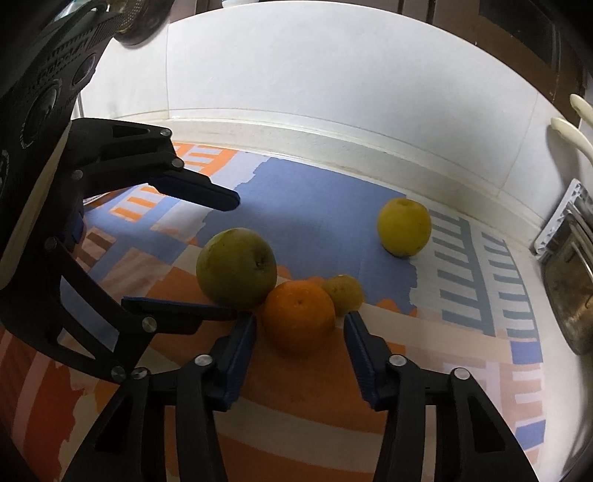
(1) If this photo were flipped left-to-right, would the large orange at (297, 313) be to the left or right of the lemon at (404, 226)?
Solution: right
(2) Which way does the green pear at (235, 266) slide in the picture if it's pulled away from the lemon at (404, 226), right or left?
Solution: left
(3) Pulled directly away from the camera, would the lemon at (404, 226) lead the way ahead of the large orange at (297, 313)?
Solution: yes
